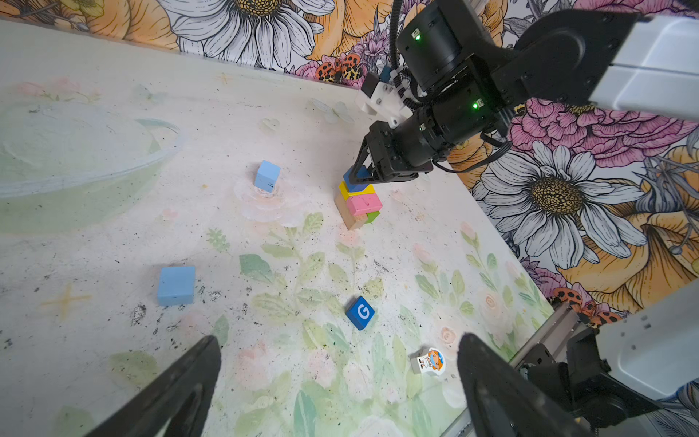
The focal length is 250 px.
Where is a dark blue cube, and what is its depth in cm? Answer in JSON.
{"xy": [360, 313], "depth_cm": 33.6}
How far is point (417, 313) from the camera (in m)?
0.396
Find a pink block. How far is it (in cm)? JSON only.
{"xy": [365, 204], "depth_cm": 41.5}
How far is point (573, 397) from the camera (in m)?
0.335
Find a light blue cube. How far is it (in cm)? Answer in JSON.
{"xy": [176, 288], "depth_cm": 24.9}
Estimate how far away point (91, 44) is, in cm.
40.7
